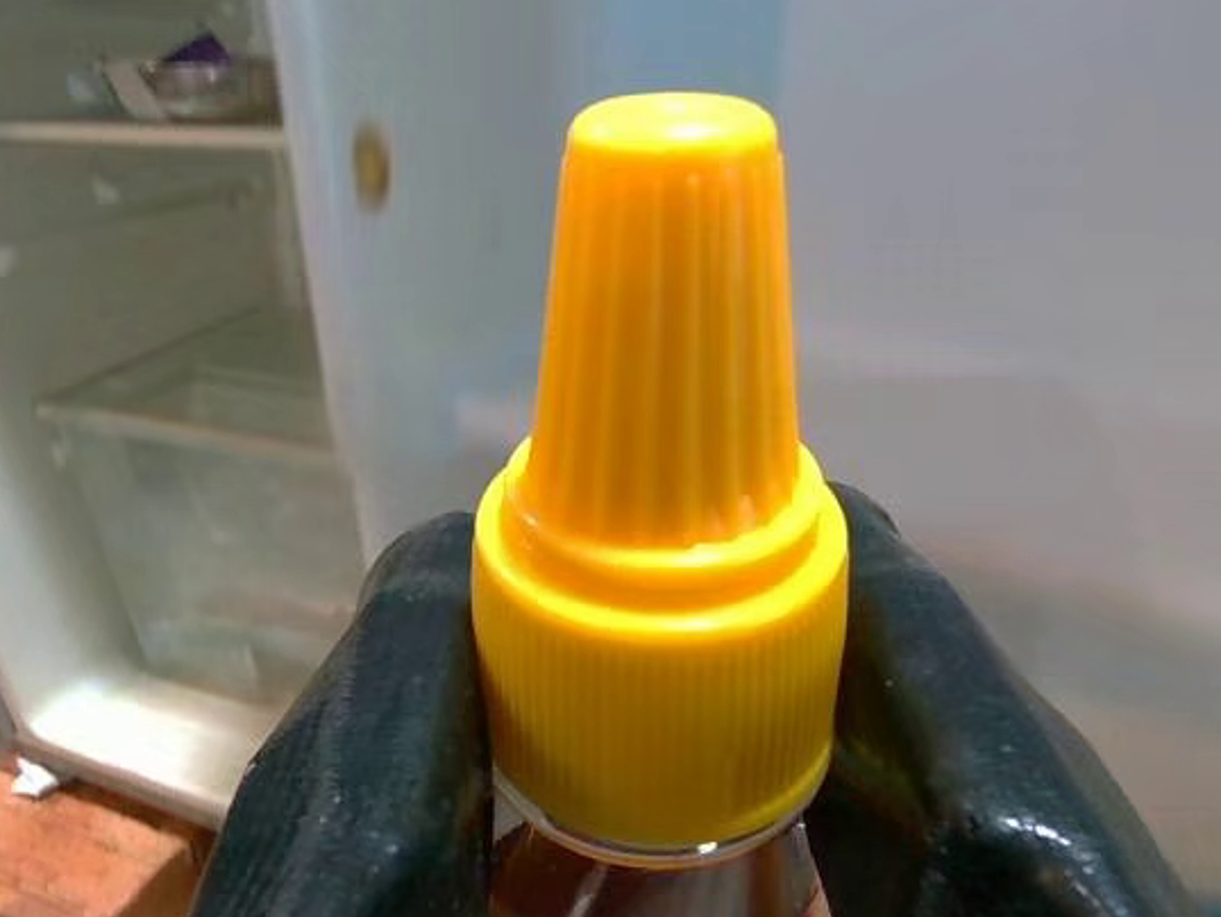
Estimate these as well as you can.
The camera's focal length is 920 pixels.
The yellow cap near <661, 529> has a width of 2cm.
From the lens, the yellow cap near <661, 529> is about 6cm away.
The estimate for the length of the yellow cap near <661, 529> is 5cm.
